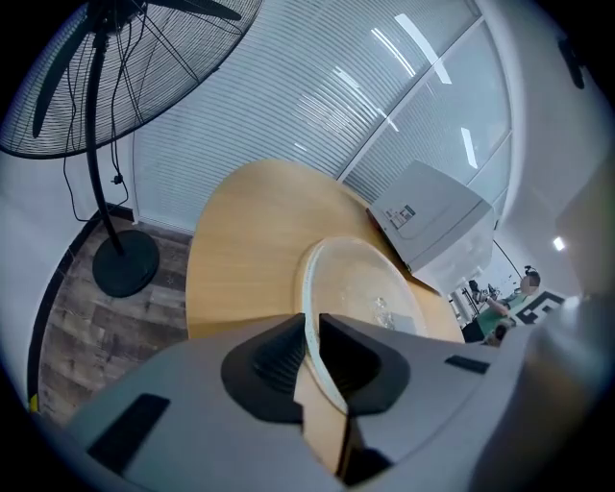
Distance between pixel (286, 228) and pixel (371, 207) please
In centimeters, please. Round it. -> ~42 centimeters
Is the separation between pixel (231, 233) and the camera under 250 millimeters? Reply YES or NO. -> YES.
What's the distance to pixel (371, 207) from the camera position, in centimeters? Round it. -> Pixel (371, 207) sits about 49 centimeters away.
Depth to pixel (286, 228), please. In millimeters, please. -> The depth is 180 millimeters.
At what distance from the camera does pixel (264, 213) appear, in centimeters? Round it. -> It's roughly 17 centimeters from the lens.
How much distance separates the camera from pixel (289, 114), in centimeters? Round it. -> Pixel (289, 114) sits about 49 centimeters away.
